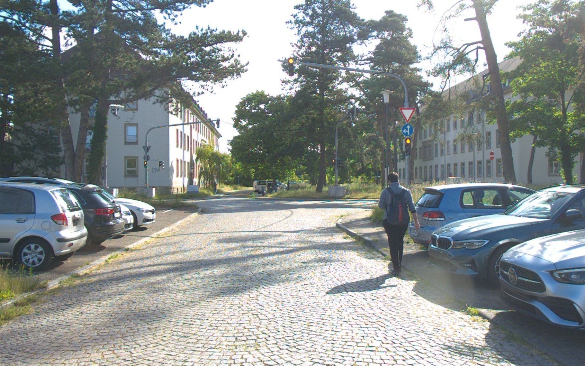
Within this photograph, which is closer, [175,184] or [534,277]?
[534,277]

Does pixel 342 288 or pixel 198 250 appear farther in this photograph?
pixel 198 250

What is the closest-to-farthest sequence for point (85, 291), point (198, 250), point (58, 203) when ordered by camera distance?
point (85, 291), point (58, 203), point (198, 250)

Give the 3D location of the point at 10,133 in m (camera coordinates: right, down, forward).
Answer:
(-26.42, -4.45, 48.67)

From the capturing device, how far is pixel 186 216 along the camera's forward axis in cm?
2412

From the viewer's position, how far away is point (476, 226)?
8132 millimetres

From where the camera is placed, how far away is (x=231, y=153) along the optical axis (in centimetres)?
6662

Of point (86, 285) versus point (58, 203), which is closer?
point (86, 285)

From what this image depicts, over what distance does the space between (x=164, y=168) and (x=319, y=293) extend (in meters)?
52.7

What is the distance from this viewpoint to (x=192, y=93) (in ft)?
88.9

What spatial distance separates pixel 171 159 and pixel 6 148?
16.5 meters

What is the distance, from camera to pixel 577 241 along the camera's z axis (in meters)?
5.60

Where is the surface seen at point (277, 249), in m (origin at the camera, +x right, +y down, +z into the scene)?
(-0.35, 1.46, 11.96)

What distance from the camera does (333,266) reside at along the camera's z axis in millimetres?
9463

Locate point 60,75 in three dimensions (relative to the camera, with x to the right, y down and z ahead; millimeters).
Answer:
(-10663, -4697, 23862)

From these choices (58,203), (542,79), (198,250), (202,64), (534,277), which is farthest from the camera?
(542,79)

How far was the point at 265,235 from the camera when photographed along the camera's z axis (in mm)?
15085

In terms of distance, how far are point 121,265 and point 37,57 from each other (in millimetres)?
20980

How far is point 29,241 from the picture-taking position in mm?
9141

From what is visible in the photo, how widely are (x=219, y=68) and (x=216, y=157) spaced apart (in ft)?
159

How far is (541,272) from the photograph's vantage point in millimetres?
5448

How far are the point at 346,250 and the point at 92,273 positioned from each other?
5480mm

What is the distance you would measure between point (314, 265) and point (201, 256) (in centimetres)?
272
